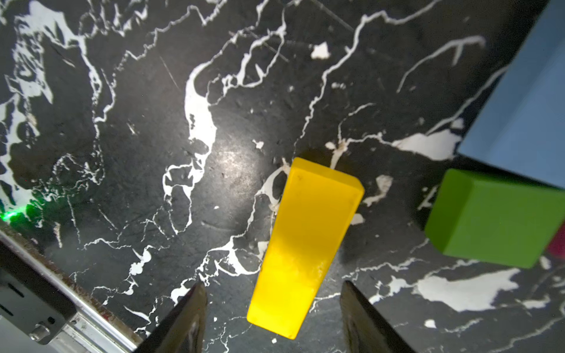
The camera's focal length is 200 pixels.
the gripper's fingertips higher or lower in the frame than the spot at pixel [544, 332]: higher
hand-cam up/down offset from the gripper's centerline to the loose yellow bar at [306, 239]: 1 inch up
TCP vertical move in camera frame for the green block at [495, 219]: up
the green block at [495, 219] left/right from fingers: 3 inches to the right
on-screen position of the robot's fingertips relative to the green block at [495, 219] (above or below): below
